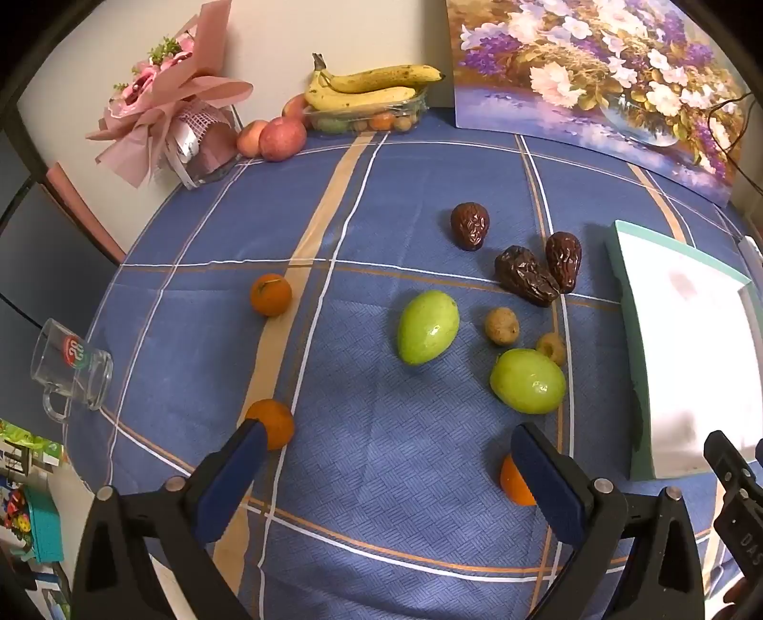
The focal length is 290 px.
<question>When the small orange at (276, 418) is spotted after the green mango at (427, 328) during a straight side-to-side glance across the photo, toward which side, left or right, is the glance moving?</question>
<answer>left</answer>
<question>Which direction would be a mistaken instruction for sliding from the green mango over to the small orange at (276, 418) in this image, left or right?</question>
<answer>right</answer>
